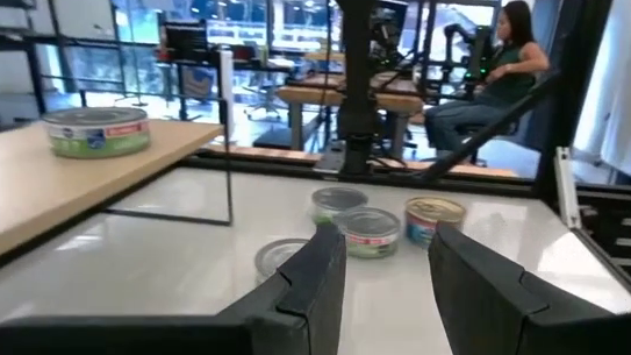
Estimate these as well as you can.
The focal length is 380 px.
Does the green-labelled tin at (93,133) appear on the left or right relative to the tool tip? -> left
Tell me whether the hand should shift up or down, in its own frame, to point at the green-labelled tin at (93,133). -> down
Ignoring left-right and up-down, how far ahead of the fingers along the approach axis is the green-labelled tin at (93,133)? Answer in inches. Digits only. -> 9.1
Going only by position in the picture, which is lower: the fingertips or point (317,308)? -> point (317,308)
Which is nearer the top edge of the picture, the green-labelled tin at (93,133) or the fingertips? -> the green-labelled tin at (93,133)
